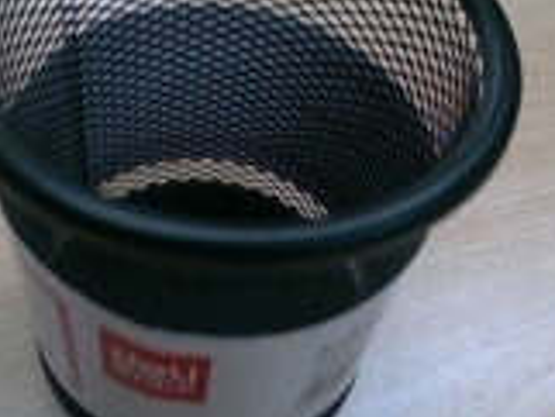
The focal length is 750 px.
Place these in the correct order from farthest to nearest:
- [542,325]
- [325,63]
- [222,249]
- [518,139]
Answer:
[518,139]
[542,325]
[325,63]
[222,249]

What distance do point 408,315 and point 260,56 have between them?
3.19 inches

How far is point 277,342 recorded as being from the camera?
12.1cm

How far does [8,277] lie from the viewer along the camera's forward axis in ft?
0.64

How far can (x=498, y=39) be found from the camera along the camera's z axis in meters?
0.12

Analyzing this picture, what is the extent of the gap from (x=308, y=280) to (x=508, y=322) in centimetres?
11.7

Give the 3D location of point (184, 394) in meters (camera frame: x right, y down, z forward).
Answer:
(-0.017, 0.034, 0.134)

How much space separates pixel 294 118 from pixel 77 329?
7.6cm

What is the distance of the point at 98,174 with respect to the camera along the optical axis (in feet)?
0.62

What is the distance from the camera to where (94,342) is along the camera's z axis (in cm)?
12.9

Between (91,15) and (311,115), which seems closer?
(91,15)

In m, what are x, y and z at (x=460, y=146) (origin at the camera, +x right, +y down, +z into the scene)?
(0.025, -0.009, 0.107)

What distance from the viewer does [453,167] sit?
10.3 centimetres

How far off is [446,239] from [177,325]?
0.410 feet

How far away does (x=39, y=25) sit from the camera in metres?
0.14

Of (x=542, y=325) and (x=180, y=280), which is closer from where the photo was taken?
(x=180, y=280)

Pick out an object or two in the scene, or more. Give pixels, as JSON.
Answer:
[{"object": "upright mesh cup", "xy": [225, 174]}]

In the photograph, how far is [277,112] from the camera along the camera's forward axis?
7.11 inches
